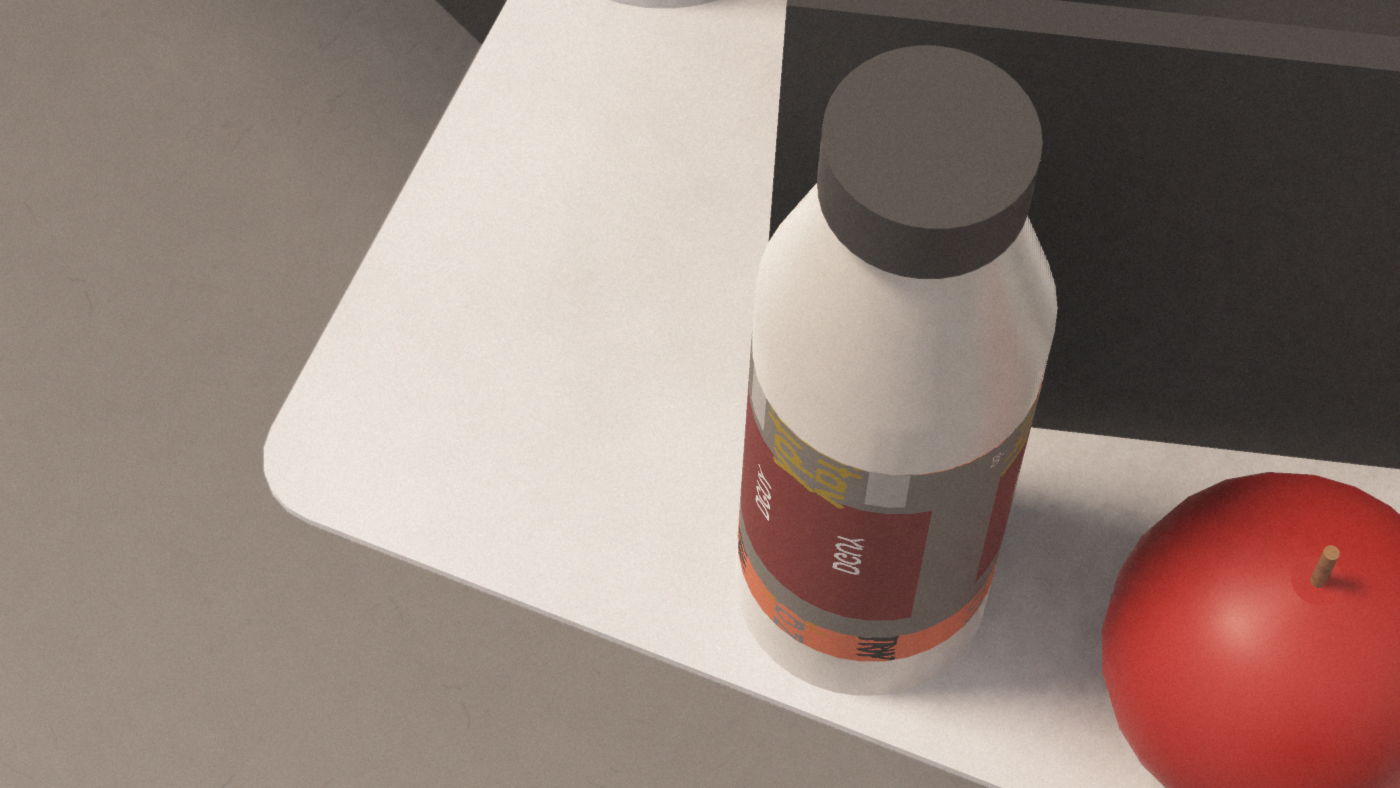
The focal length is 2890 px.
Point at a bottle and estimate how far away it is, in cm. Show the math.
Pixel: (894, 375)
Endpoints: (750, 358), (1041, 383)
Apparent size = √((1041 - 750)² + (383 - 358)²) = 292 px
Real size ≈ 4.4 cm
Depth = focal length × real size / apparent size = 2890 × 4.4 / 292 = 43.5 cm
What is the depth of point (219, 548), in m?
1.267
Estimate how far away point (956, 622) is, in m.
0.491
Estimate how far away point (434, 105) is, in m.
1.383
